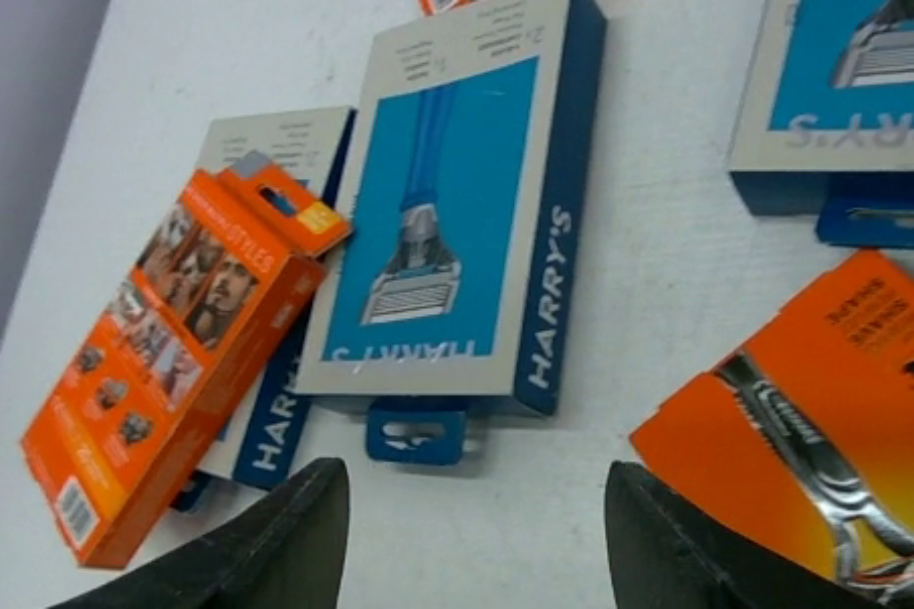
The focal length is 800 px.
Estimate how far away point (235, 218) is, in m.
0.367
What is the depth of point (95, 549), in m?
0.356
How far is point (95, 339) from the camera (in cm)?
40.1
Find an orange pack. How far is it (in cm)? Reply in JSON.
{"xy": [229, 271], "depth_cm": 35.8}
